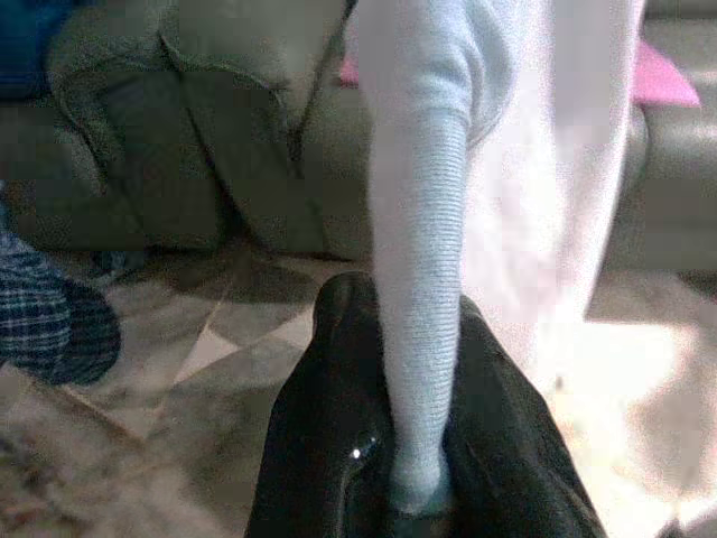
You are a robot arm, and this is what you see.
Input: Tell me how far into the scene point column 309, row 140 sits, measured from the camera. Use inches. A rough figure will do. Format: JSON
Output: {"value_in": 27}
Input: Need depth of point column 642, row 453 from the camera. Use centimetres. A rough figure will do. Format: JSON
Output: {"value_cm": 75}
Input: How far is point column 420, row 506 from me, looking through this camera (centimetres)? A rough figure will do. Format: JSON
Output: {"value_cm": 6}
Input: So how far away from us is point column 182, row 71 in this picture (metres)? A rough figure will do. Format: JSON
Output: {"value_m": 0.66}
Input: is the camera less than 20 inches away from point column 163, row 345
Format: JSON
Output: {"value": false}
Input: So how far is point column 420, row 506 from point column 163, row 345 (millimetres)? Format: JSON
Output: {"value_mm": 913}
